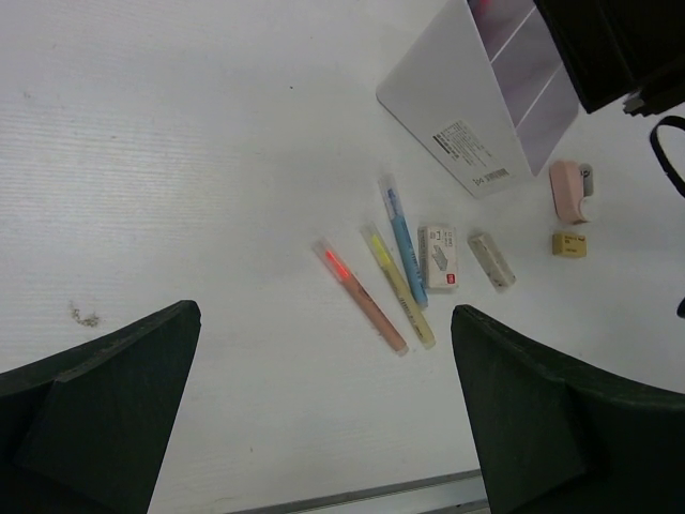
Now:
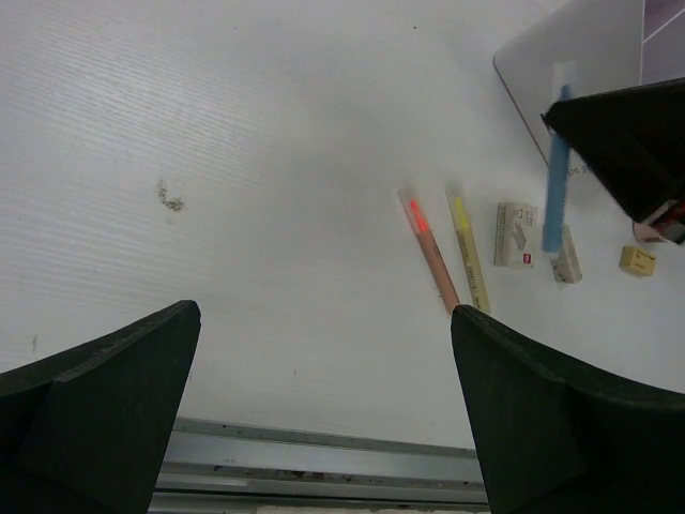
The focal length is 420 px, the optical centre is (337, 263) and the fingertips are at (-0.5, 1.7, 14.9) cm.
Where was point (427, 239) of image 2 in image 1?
[352, 284]
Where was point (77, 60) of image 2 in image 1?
out of view
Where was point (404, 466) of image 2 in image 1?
[404, 504]
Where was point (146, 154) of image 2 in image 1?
[50, 280]
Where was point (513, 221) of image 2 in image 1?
[431, 243]
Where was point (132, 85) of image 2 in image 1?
[21, 218]
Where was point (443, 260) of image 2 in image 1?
[373, 300]
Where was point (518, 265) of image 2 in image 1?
[443, 286]
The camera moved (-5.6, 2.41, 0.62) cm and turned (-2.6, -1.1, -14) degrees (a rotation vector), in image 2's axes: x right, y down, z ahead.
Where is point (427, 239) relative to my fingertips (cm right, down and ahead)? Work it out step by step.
In image 1: (352, 284)
Lens distortion: small
Without the rotation = (352, 284) rotated by (2.6, 1.1, 14) degrees = (357, 269)
Disparity in x = 357 - 427 = -70 px
Pixels from centre = 357 - 337 = 20 px
Depth = (focal length * move right - pixels from centre * move ahead) / disparity = (420 * (-5.6) - 20 * 0.62) / (-70) = (-2352 - 12.4) / (-70) = -2364.4 / (-70) = 33.8 cm
Right of the camera = (x - centre x) * depth / focal length = (427 - 337) * 33.8 / 420 = 7.2 cm
Down from the camera = (y - centre y) * depth / focal length = (239 - 263) * 33.8 / 420 = -1.9 cm
From the fingertips = (right, down, depth) - fingertips = (7.2, -1.9, 33.8) - (-0.5, 1.7, 14.9) = (7.7, -3.6, 18.9) cm
Between the fingers? no
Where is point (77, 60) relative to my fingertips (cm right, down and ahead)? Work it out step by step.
In image 1: out of view, so can't triangulate
Depth ~ 25.5 cm
Right of the camera ~ -16.1 cm
Down from the camera ~ -12.5 cm
From the fingertips = (right, down, depth) - fingertips = (-16.1, -12.5, 25.5) - (-0.5, 1.7, 14.9) = (-15.6, -14.2, 10.6) cm
Between the fingers? no
